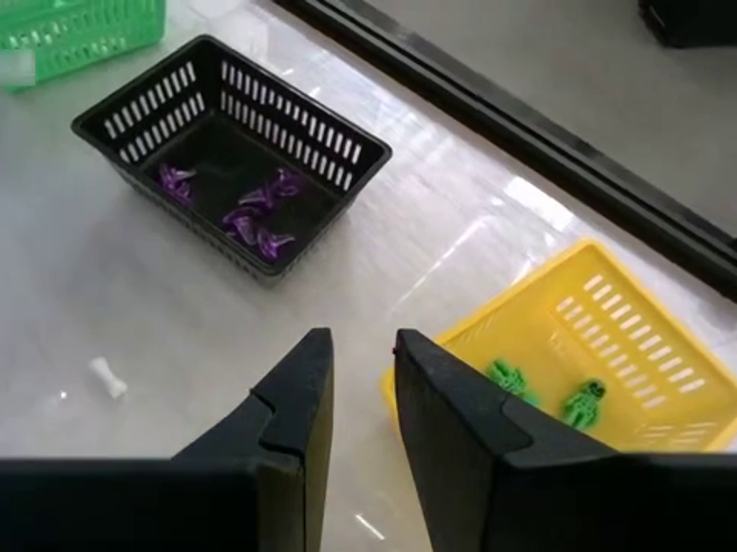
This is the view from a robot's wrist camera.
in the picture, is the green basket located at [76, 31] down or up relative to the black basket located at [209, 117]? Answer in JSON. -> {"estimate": "up"}
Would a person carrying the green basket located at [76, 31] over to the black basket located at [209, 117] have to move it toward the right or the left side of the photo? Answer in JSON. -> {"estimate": "right"}
